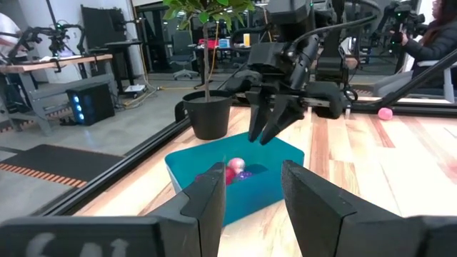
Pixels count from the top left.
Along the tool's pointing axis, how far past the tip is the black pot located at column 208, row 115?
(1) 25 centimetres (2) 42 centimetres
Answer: (2)
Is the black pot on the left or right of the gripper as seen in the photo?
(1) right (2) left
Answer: (2)
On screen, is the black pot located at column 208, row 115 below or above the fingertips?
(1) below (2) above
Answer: (2)
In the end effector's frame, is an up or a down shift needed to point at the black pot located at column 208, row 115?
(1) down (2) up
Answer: (1)
